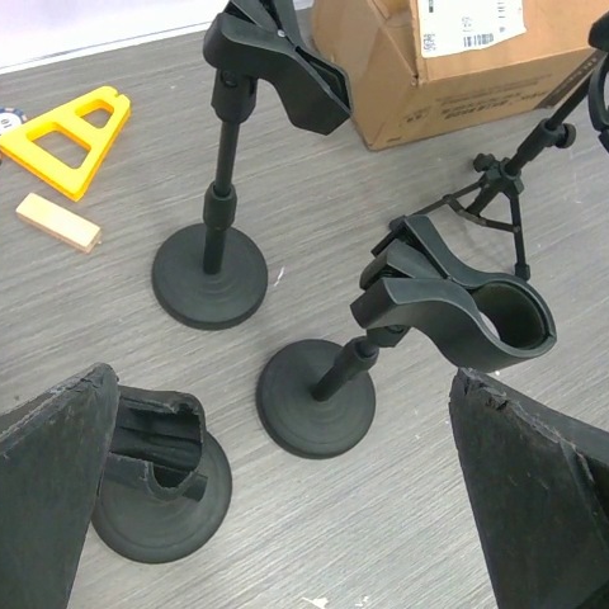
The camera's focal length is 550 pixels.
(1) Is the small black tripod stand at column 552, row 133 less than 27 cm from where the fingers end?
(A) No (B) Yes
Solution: A
